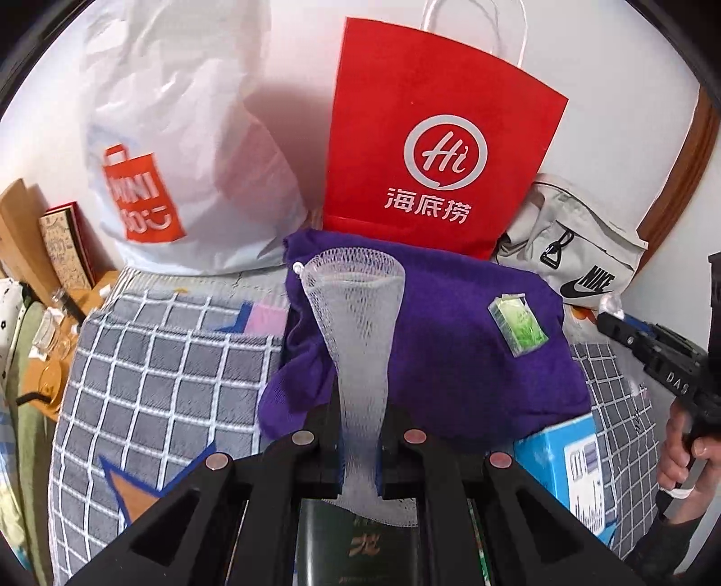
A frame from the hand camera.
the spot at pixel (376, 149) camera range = 23.0 cm.
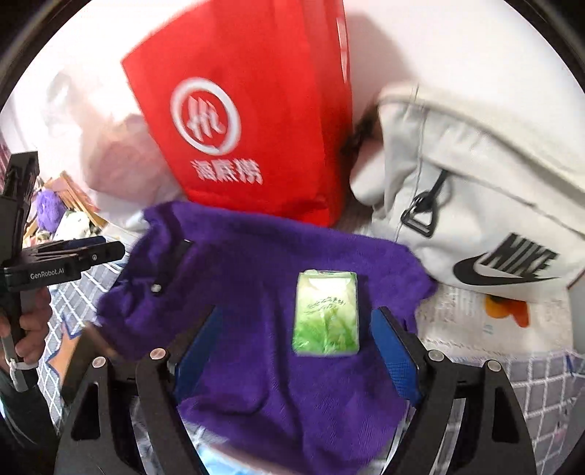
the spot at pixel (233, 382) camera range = 17.2 cm.
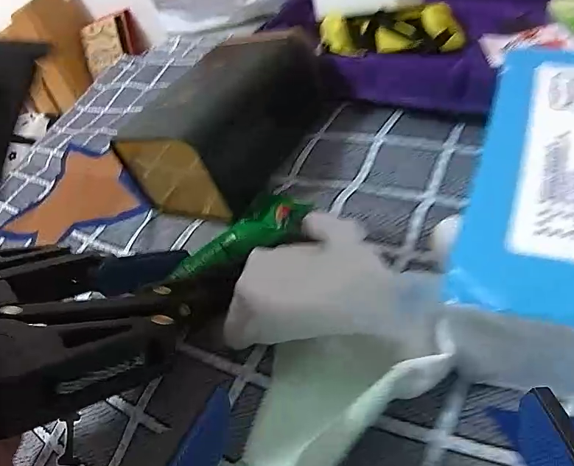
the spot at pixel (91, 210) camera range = 32.5 cm.
